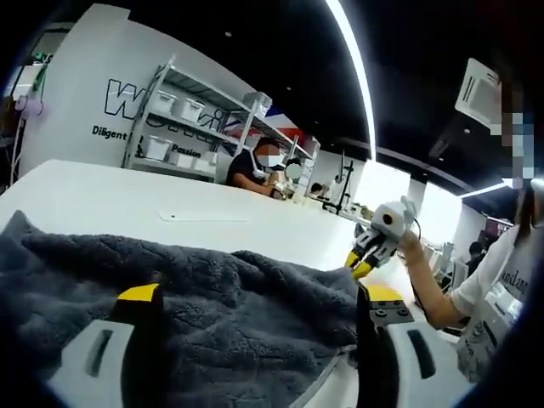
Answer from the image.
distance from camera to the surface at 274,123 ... 419 cm.
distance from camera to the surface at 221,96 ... 214 cm.
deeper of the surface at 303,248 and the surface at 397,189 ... The surface at 397,189.
